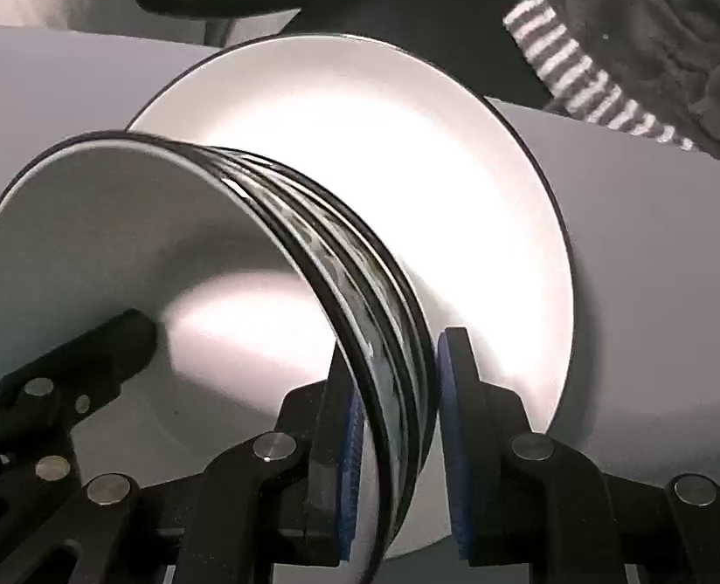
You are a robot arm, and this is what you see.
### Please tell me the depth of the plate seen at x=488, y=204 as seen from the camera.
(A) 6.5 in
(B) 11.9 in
A

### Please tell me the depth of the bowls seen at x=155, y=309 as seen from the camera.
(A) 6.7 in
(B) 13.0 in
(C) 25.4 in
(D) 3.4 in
A

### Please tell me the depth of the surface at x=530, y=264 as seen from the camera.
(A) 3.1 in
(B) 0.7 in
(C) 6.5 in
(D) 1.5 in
C

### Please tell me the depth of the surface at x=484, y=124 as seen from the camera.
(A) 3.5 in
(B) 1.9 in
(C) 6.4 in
C

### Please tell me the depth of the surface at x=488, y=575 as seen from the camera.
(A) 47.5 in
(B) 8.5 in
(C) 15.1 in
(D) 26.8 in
B

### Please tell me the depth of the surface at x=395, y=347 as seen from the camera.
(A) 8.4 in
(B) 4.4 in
B

